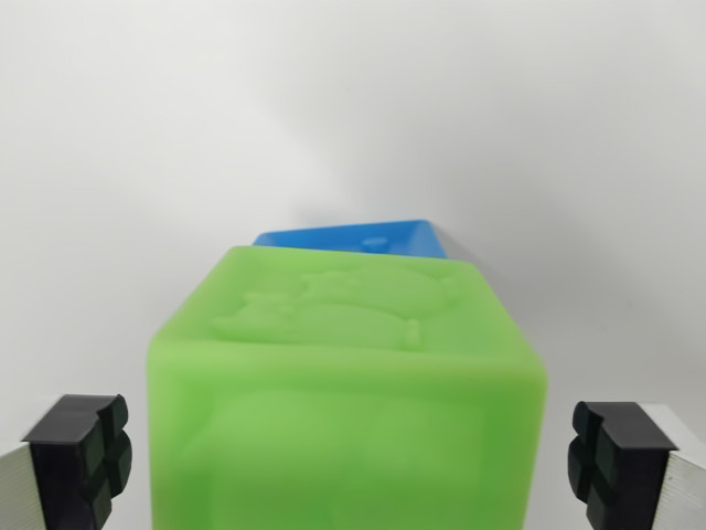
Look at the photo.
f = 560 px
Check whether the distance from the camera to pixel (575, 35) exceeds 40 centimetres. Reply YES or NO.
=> NO
